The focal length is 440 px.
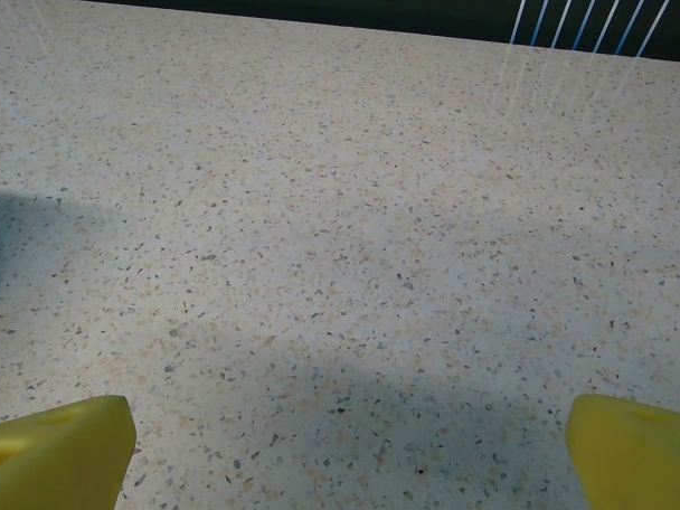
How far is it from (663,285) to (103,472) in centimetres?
24.7

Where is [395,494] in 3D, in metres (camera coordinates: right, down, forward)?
(0.020, 0.086, 0.155)

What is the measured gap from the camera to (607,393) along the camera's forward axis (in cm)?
18.0

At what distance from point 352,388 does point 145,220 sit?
147 millimetres

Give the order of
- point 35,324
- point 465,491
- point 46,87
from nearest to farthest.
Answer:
point 465,491
point 35,324
point 46,87

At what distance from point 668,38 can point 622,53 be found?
3.4 centimetres

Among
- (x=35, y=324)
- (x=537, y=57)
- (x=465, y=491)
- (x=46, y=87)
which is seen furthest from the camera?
(x=537, y=57)

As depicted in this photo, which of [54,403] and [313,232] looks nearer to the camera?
[54,403]

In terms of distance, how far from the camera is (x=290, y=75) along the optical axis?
0.344m

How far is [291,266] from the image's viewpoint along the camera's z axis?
0.727 ft

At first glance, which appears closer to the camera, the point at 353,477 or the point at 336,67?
the point at 353,477

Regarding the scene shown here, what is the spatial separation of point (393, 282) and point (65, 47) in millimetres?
357

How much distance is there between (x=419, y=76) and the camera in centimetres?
34.5

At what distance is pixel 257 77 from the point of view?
1.118ft

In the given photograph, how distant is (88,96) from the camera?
1.055 feet

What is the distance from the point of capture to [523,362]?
0.618 ft

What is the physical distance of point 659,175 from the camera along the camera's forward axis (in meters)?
0.271

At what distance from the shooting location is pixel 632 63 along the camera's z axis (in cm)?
36.4

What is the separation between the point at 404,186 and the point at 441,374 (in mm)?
120

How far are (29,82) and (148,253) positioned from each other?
0.220 metres

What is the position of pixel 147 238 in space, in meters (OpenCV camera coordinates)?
(-0.102, -0.009, 0.232)

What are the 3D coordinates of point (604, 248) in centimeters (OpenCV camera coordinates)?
(14.1, -0.3, 23.1)

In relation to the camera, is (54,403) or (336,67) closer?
(54,403)
